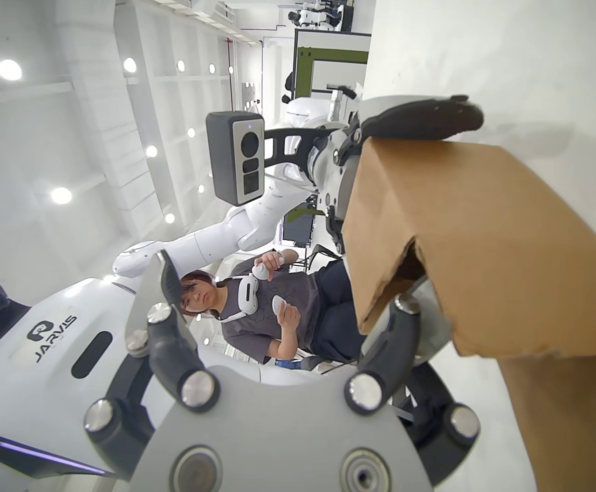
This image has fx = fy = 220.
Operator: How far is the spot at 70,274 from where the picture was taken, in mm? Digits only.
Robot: 3570
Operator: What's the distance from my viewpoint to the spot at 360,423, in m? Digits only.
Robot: 0.052
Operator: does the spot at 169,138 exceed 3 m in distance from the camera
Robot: yes
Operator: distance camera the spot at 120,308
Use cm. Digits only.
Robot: 35.6
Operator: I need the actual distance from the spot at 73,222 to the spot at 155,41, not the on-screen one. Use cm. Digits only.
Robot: 415.5
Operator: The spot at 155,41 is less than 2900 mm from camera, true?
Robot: no
